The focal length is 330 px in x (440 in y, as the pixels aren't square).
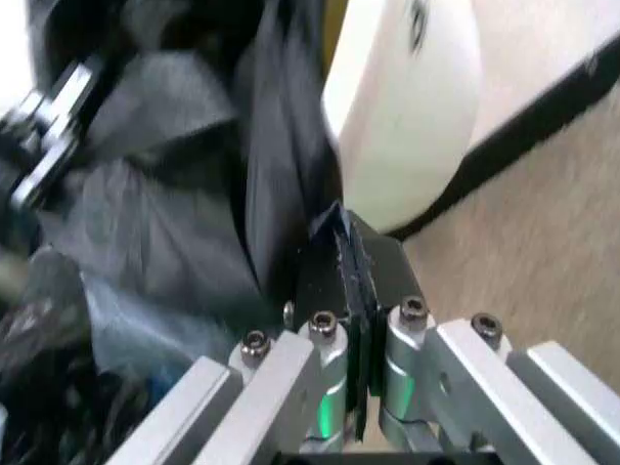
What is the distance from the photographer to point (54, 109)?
20.5 centimetres

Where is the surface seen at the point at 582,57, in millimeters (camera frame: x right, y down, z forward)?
(346, -166, 426)

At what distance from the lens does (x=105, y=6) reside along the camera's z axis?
231 mm

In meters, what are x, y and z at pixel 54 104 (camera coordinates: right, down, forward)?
(-0.162, -0.061, 0.206)

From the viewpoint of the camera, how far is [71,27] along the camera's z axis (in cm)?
21.9

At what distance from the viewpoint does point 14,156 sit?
19.3cm

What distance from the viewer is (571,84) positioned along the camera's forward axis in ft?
1.451

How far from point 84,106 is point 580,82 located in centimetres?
55.7

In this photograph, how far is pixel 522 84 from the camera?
1.479 ft

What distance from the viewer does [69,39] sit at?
22.0cm

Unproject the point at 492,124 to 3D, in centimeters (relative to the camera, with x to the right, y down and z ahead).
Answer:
(26.3, -11.7, 48.3)

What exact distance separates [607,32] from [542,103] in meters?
0.082

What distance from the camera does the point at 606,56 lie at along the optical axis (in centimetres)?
42.2

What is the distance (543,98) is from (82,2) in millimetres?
529

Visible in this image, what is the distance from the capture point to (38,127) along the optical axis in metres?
0.200

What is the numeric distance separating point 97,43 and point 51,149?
0.231ft
